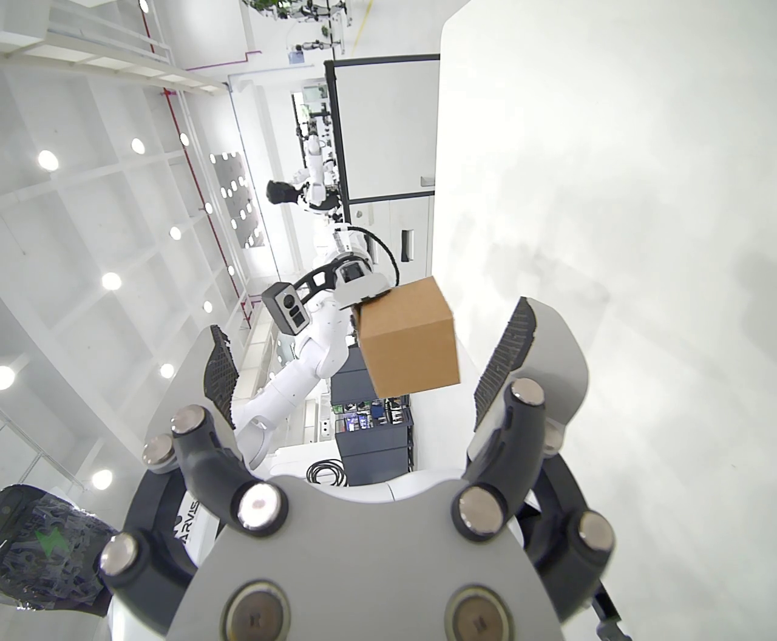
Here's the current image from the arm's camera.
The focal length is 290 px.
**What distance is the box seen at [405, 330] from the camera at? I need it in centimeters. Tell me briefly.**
The box seen at [405, 330] is at a depth of 24.3 cm.

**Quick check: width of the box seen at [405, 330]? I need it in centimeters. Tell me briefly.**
The box seen at [405, 330] is roughly 8.1 cm across.

